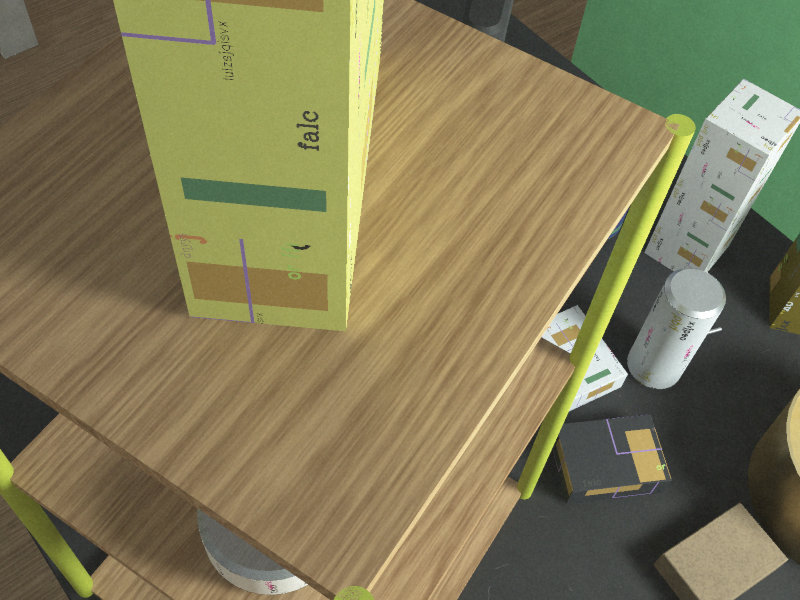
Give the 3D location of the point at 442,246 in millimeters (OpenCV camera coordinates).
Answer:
(18, -23, 404)

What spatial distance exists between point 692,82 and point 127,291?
1.23 m

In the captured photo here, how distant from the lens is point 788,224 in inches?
55.62

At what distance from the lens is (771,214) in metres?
1.43

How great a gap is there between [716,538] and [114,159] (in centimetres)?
60.2

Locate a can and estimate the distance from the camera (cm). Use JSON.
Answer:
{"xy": [675, 327], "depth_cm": 81.2}

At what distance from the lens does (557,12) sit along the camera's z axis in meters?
2.30

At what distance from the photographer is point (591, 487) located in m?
0.81

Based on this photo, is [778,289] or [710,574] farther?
[778,289]

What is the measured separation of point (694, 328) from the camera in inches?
31.69

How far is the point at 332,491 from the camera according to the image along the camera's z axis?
13.33 inches

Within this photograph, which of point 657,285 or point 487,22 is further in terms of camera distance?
point 657,285

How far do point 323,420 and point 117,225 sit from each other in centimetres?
12.9

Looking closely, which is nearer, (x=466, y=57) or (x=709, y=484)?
(x=466, y=57)

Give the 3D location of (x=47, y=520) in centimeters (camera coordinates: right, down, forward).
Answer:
(-24.1, 15.1, 63.9)

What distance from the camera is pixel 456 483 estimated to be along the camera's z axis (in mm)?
584

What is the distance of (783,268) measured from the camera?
94.4 centimetres

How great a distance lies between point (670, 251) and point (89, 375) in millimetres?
729
